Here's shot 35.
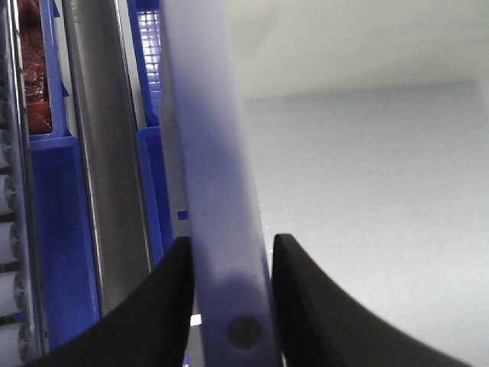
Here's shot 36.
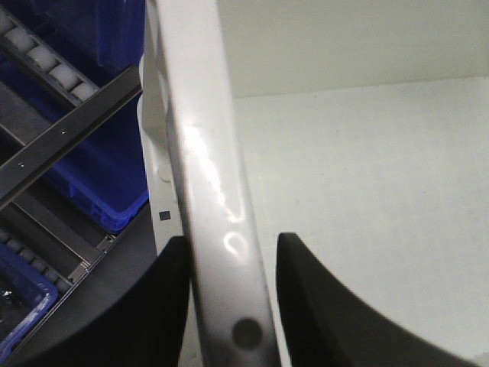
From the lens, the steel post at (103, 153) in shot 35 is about 300 mm away.
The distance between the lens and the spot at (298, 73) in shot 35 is 285 mm.
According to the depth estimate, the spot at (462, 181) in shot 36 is 355 mm from the camera.
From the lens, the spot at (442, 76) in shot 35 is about 334 mm away.
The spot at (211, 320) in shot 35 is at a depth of 83 mm.
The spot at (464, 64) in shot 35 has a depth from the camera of 315 mm.
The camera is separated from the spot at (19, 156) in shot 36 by 387 mm.
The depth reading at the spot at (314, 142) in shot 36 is 316 mm.
